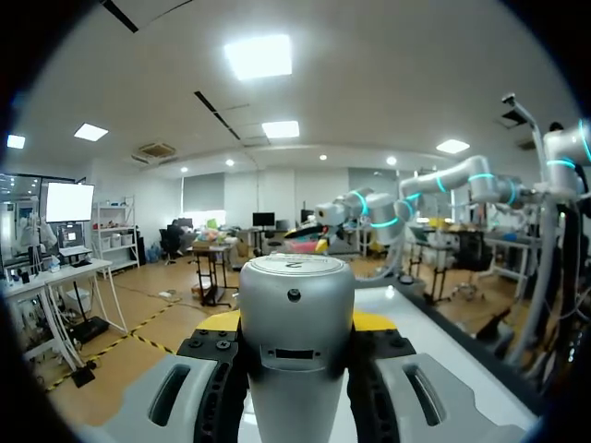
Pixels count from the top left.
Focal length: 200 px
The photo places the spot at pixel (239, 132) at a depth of 314 centimetres.
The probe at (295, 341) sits 7 centimetres from the camera.
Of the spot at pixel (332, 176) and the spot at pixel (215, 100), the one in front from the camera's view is the spot at pixel (215, 100).
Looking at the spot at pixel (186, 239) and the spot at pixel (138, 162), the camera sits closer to the spot at pixel (138, 162).
